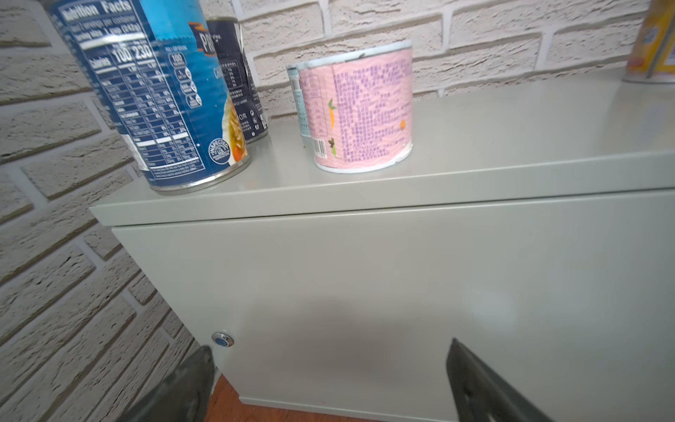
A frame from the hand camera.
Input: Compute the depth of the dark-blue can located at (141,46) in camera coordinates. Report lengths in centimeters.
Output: 13.8
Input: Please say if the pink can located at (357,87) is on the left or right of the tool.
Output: right
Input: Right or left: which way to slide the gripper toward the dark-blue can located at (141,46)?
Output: left
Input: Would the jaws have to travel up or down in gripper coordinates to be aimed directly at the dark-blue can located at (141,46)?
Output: up
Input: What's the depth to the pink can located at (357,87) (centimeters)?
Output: 13.3
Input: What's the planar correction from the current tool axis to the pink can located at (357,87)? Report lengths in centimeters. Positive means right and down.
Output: (1.6, -9.0)
